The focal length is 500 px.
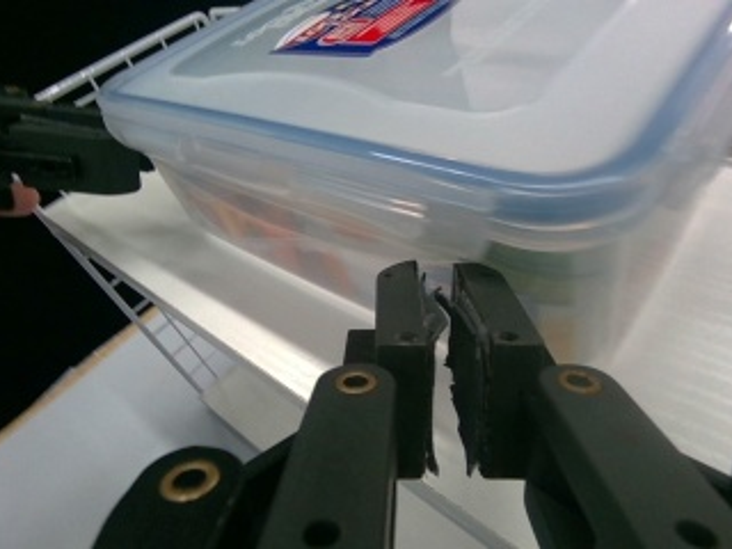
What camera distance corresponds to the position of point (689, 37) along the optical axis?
0.09 m

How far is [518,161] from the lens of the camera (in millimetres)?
77

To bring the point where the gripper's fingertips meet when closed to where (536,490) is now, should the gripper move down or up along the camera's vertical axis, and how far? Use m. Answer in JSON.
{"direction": "down", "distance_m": 0.025}

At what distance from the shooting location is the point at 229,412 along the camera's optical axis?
392 mm

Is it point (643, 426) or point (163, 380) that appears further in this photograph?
point (163, 380)

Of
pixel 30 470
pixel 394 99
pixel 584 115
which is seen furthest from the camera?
pixel 30 470

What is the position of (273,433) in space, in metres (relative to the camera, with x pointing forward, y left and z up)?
(0.367, 0.067, -0.116)

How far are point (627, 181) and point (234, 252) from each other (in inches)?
6.51

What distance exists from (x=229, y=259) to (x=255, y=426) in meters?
0.21

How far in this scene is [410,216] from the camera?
0.298 feet

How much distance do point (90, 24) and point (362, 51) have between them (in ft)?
3.90

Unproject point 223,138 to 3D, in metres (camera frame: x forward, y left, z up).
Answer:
(0.130, 0.037, 0.035)

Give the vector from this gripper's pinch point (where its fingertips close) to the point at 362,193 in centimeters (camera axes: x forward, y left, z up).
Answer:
(-1.6, 1.5, 2.2)

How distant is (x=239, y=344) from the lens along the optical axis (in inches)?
6.62

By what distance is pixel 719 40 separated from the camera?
0.283ft

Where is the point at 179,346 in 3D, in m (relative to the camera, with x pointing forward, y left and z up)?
(0.487, 0.178, -0.069)

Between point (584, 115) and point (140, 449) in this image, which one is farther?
point (140, 449)

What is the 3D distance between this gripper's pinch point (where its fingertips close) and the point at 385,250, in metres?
0.02

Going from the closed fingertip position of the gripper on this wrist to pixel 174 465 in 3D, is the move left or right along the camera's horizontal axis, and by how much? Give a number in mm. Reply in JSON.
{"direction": "left", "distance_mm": 37}

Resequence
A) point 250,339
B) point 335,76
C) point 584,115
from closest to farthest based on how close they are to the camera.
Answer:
1. point 584,115
2. point 335,76
3. point 250,339

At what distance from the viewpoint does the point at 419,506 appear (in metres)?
0.29

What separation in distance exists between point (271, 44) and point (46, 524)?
15.85 inches

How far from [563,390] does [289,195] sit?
0.08 meters

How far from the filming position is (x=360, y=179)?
9.5 cm

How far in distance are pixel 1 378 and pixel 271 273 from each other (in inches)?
49.93

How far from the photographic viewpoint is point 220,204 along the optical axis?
0.19m

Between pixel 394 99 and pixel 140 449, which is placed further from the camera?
pixel 140 449
